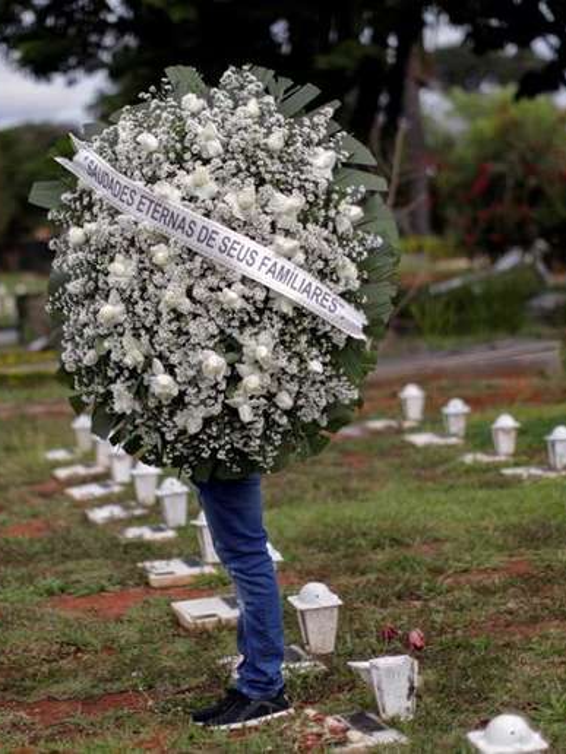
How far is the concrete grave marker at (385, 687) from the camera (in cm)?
454.3
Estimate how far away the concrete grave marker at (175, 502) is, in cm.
812.5
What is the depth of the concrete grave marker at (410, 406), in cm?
1185.9
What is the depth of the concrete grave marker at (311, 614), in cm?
538.7
